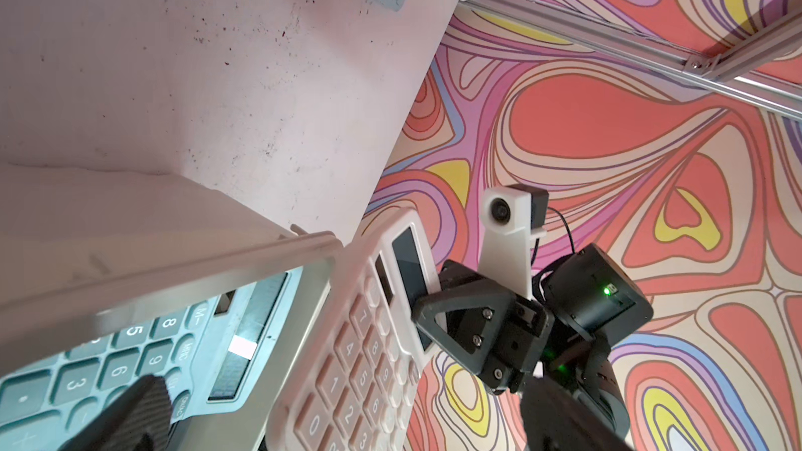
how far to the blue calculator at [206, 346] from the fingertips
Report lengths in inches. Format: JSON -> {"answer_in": 5.9}
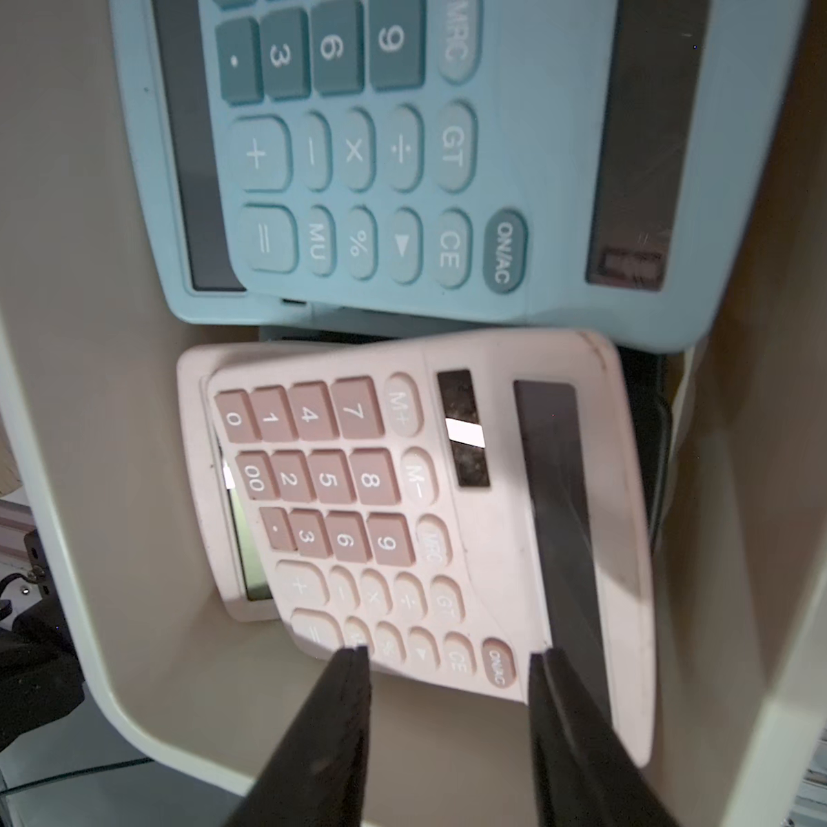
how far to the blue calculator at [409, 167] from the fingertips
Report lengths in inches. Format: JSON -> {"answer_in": 4.3}
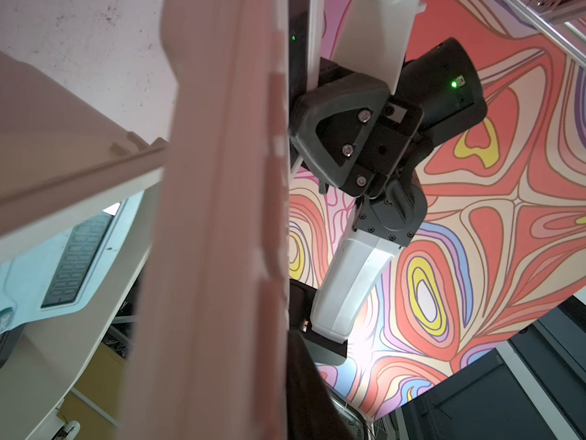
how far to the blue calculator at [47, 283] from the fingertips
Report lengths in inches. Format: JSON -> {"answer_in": 5.5}
